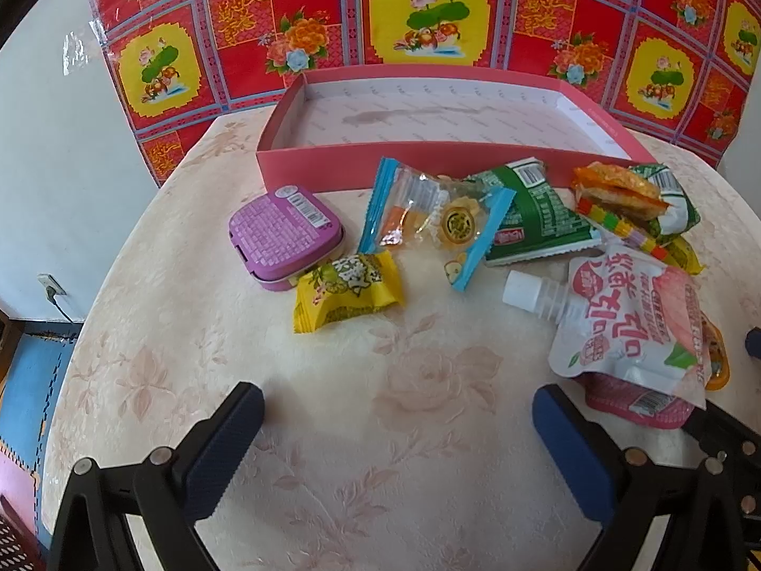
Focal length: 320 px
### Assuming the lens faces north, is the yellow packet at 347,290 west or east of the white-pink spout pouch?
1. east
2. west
2. west

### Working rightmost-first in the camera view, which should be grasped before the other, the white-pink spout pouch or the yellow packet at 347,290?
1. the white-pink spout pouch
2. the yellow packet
1. the white-pink spout pouch

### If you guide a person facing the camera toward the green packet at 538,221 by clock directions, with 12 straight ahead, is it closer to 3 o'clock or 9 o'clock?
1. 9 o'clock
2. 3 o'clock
1. 9 o'clock

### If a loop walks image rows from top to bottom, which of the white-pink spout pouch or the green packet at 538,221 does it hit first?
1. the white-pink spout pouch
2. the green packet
2. the green packet

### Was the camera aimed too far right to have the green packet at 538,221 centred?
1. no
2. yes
1. no

